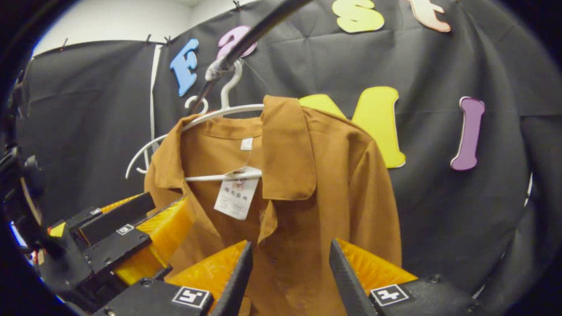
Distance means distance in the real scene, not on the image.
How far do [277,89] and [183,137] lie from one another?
1.713 feet

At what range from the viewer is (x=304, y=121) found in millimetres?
206

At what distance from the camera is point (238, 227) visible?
28.0cm

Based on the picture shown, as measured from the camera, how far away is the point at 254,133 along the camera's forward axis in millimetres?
281

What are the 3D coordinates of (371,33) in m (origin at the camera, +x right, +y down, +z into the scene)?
(0.330, -0.538, 0.536)

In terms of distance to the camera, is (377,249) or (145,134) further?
(145,134)

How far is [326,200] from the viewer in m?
0.203

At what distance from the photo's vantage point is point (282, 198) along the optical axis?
20.4cm

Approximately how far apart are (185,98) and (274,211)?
3.090ft

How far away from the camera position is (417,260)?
521 mm

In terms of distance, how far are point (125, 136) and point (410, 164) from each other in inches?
51.23

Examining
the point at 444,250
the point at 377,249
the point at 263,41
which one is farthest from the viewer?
the point at 263,41

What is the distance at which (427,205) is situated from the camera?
0.507m

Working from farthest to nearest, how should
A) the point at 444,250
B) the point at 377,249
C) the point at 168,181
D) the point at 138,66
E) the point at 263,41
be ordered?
the point at 138,66
the point at 263,41
the point at 444,250
the point at 168,181
the point at 377,249

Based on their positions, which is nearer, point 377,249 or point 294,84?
point 377,249

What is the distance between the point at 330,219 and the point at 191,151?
21.8cm

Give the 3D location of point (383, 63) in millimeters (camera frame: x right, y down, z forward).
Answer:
(348, -378, 538)

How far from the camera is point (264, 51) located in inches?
28.10

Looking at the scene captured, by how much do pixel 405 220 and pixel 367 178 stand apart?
522 mm

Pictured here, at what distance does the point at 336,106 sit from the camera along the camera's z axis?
2.008ft

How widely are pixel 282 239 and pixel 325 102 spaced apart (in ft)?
1.755

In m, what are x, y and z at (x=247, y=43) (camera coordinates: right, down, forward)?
(-0.037, -0.141, 0.176)

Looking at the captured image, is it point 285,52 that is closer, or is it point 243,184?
point 243,184
